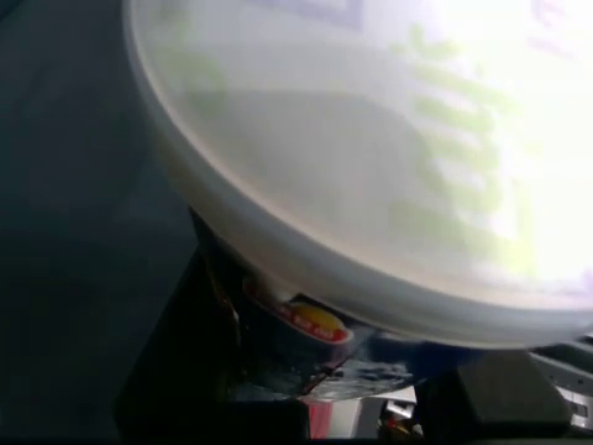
Let me know the depth of point (174, 207).
(A) 0.26 m
(B) 0.15 m
(A)
point (69, 297) vs point (41, 64), which is further away
(A) point (69, 297)
(B) point (41, 64)
(B)
Along the viewing direction, how far away is point (89, 322)?
(A) 0.21 m
(B) 0.31 m
(C) 0.15 m
(D) 0.10 m
(A)
From point (89, 322), how far is point (69, 297)?
(A) 0.02 m
(B) 0.03 m
(A)
